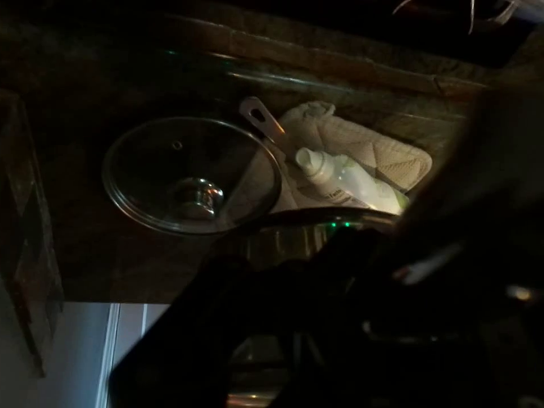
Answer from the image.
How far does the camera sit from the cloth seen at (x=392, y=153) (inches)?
17.3 in.
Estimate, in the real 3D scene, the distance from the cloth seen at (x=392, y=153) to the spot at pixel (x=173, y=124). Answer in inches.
8.9 in.
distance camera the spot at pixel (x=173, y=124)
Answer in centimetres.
39.4 cm.
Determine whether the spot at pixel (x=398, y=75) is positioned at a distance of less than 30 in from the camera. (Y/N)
Y.
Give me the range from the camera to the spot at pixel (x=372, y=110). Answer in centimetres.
40.9 cm.
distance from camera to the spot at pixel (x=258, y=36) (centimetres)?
34.6 cm.
